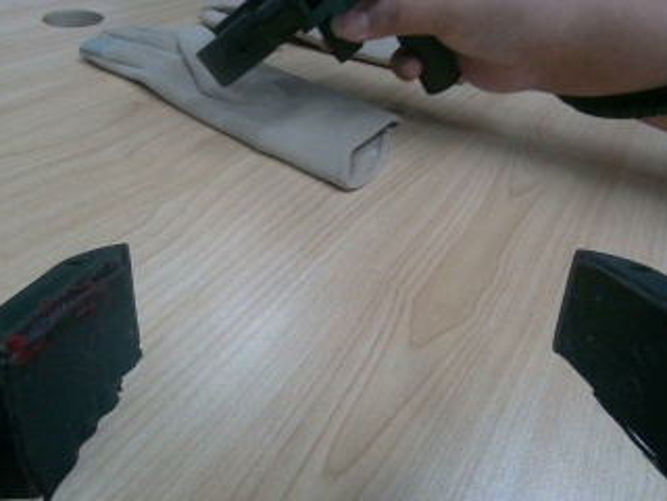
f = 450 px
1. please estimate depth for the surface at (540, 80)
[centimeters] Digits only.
26.1
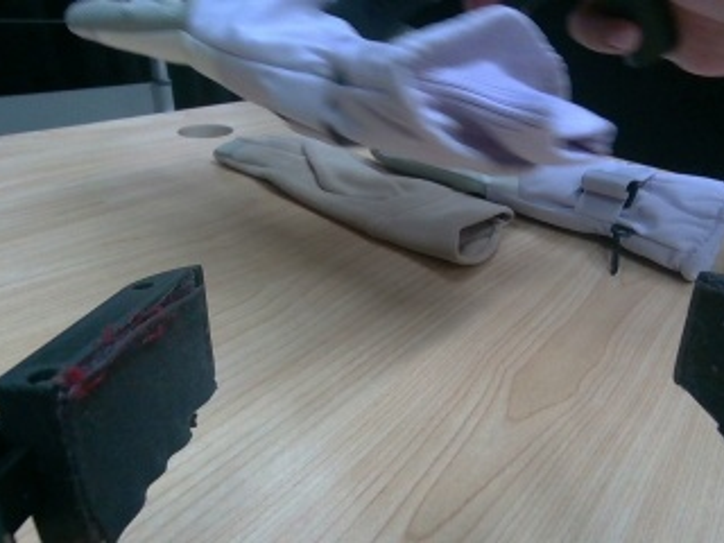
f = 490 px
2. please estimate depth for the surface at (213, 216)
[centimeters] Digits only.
31.2
